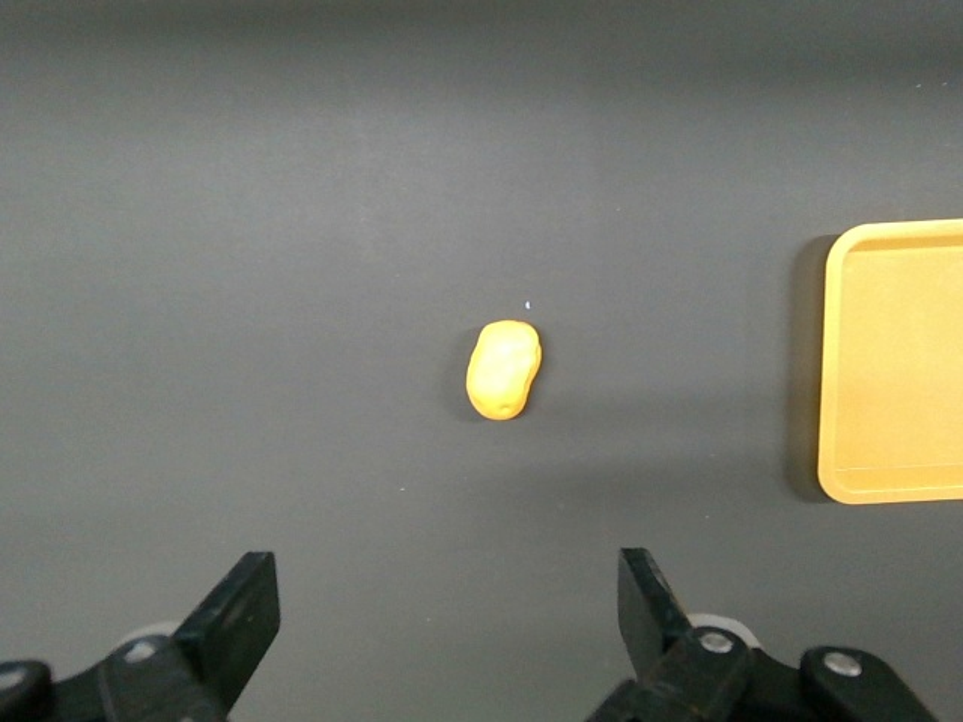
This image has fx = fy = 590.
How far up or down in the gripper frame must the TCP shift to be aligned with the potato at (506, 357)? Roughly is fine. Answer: 4 cm up
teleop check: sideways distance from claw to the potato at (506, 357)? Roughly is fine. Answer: 3 cm right
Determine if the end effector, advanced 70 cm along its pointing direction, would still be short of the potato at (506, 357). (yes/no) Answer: no
